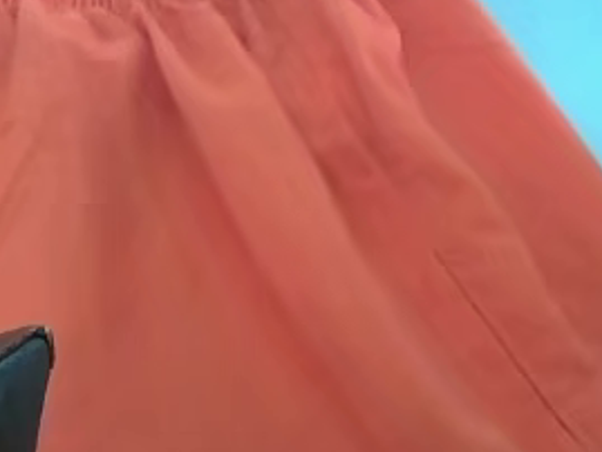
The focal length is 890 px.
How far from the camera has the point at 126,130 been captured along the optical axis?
0.665ft

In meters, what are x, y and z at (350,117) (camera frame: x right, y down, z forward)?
(0.011, -0.024, 0.205)

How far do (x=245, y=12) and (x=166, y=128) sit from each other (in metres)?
0.043

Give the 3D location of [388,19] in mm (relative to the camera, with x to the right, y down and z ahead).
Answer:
(22, -52, 228)

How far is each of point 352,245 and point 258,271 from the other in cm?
2.0

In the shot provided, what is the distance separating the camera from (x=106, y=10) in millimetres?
229

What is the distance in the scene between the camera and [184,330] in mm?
172

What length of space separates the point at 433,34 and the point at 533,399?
103 mm

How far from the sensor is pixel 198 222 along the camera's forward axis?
0.189m

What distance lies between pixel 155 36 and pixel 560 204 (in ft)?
0.341

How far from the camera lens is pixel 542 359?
16.5 cm

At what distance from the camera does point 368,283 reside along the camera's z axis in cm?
17.5

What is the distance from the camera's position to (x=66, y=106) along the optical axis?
0.205 m

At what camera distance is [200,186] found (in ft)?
0.635

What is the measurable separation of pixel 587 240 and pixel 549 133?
31 millimetres

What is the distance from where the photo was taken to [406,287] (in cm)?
17.8

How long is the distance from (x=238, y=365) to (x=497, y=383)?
0.049m

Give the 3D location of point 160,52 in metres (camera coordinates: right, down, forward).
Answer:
(-0.034, -0.041, 0.216)
